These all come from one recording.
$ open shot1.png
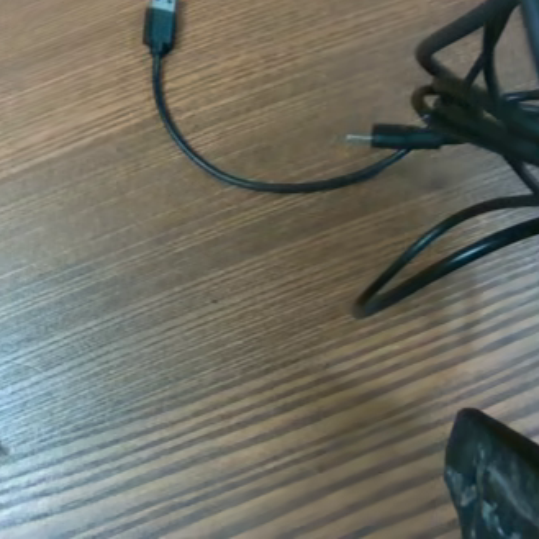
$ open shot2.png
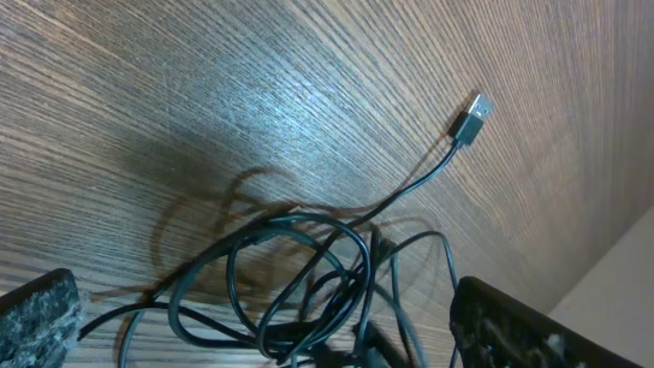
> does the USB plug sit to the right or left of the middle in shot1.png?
left
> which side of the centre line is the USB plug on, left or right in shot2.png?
right
